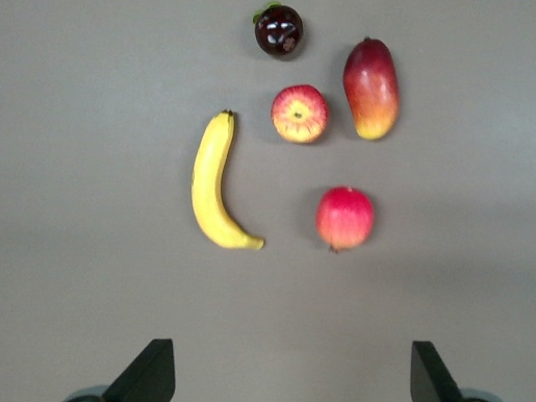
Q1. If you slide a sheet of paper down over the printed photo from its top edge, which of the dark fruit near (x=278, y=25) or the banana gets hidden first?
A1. the dark fruit

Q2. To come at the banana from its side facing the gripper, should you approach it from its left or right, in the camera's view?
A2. right

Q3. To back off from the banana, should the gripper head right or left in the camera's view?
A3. right

